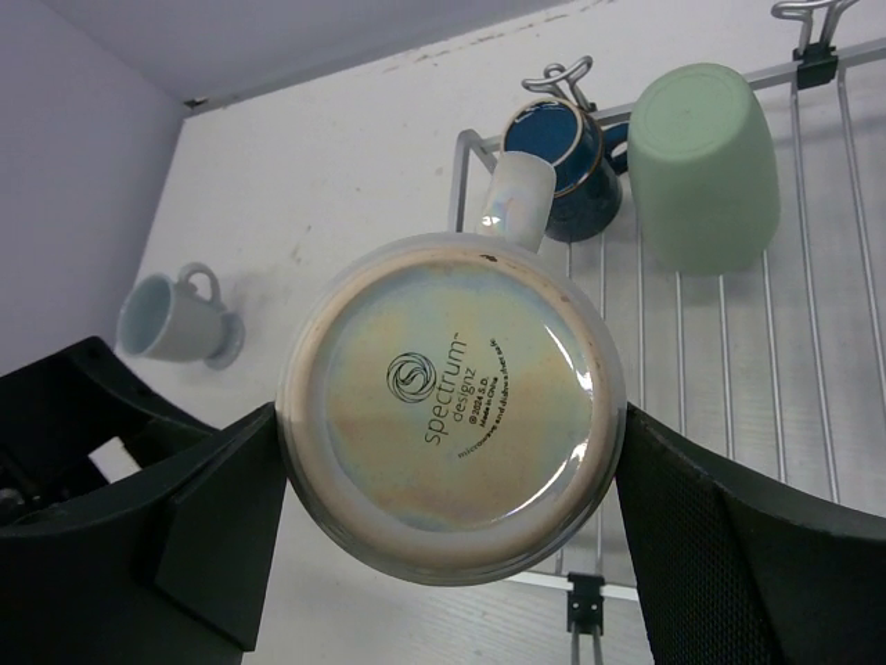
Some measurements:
(1) Which appears later when sweeping across the photo from left to right, the pale green tumbler or the dark blue mug?
Solution: the pale green tumbler
(2) If a flash went off at the camera, which object would its light reach last, the floral whitish cup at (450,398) or the dark blue mug?
Solution: the dark blue mug
(3) Which vertical line of a 3x3 composition grid lies closer to the pale green tumbler: left or right?
Solution: right
